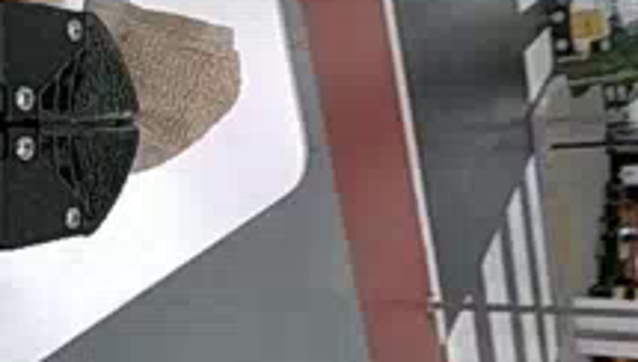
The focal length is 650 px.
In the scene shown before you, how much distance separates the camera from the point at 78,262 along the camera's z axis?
1.270 feet

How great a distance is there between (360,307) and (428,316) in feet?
2.889

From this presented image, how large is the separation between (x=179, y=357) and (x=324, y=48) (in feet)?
4.244

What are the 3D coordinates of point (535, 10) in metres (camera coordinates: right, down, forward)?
(2.545, -2.004, 7.293)

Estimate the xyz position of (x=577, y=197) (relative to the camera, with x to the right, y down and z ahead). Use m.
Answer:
(3.588, 0.224, 8.827)

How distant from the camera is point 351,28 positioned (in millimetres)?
2696

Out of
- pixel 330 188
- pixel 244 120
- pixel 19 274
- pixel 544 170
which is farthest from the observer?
pixel 544 170

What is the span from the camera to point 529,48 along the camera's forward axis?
6729mm

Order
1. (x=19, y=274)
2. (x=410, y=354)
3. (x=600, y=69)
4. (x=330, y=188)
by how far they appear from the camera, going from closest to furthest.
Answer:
(x=19, y=274), (x=330, y=188), (x=410, y=354), (x=600, y=69)

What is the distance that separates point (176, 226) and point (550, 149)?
6675 millimetres

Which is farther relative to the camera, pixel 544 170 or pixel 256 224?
pixel 544 170

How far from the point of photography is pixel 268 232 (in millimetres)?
2038

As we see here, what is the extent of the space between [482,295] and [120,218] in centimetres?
423.7

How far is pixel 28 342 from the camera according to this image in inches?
14.03

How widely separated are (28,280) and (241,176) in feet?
0.654

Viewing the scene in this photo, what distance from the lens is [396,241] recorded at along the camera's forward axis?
3035 mm

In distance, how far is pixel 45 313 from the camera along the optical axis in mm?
366

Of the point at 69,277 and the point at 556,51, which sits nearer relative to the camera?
the point at 69,277

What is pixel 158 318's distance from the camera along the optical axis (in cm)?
159.0

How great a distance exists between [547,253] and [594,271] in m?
4.185

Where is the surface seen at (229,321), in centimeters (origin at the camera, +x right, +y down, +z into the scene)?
(-24.3, 38.4, 183.8)

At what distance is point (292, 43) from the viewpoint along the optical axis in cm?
222.8

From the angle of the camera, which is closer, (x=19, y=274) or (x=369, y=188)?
(x=19, y=274)
